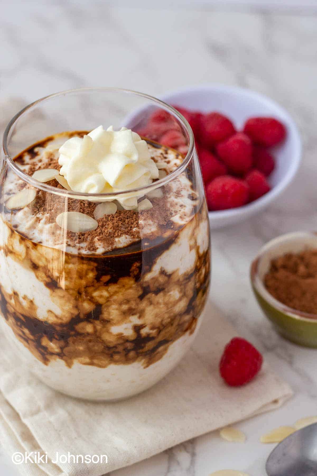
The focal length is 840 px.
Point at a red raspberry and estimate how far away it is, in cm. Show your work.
Location: (239, 362)
Edges: (234, 386), (245, 339)
Size in the image = √((245 - 234)² + (386 - 339)²) = 48 px
Actual size ≈ 2.2 cm
Distance = focal length × actual size / size in the image = 840 × 2.2 / 48 = 38.5 cm
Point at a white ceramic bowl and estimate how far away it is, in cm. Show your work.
Location: (239, 114)
Edges: (215, 84), (276, 195)
Size in the image = √((276 - 215)² + (195 - 84)²) = 127 px
Actual size ≈ 8.2 cm
Distance = focal length × actual size / size in the image = 840 × 8.2 / 127 = 54.2 cm
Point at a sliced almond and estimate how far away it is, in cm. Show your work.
Location: (76, 222)
Edges: (56, 218), (97, 225)
Size in the image = √((97 - 56)² + (225 - 218)²) = 42 px
Actual size ≈ 1.6 cm
Distance = focal length × actual size / size in the image = 840 × 1.6 / 42 = 32.0 cm
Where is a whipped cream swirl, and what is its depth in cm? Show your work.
Location: (108, 164)
Edges: (59, 157), (158, 170)
Size in the image = √((158 - 59)² + (170 - 157)²) = 100 px
Actual size ≈ 3.9 cm
Distance = focal length × actual size / size in the image = 840 × 3.9 / 100 = 32.8 cm
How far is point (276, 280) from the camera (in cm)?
42.2
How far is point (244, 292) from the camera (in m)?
0.447
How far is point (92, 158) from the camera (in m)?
0.332
